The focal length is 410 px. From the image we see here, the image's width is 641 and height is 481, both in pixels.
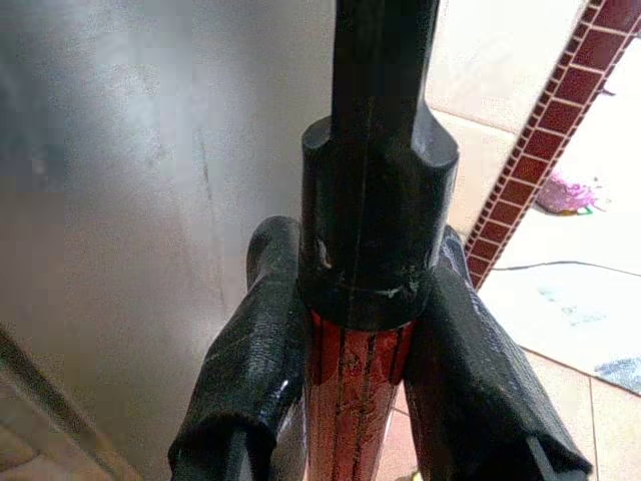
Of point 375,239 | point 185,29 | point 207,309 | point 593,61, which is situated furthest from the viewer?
point 593,61

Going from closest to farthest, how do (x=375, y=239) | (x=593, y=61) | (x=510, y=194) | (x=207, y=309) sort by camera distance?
1. (x=375, y=239)
2. (x=207, y=309)
3. (x=593, y=61)
4. (x=510, y=194)

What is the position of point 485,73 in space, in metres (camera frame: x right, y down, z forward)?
(0.243, -0.249, 0.615)

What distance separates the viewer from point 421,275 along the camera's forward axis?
0.065m

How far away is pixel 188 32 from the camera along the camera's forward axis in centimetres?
21.0

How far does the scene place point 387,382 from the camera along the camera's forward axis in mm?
77

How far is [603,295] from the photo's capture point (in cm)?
108.6

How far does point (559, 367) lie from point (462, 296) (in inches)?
40.46

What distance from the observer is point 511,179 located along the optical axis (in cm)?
70.5

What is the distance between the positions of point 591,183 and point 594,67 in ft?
2.807

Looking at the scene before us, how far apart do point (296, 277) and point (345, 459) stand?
0.051 meters

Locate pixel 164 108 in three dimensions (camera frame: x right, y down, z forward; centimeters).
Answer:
(-8.3, -6.8, 21.4)

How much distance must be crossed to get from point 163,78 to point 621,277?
1.323 metres

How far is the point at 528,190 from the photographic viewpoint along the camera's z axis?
0.703m

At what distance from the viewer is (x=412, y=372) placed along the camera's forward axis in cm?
7.2

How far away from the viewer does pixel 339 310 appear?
6.6cm

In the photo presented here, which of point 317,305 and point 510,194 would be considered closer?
point 317,305

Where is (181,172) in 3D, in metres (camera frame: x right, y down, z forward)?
(-0.087, -0.040, 0.250)

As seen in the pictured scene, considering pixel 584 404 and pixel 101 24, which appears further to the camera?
pixel 584 404

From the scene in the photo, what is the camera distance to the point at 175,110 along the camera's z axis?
0.223 m

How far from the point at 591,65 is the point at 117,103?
61.8cm

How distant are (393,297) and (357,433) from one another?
4.2 cm

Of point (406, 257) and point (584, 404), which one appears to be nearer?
point (406, 257)
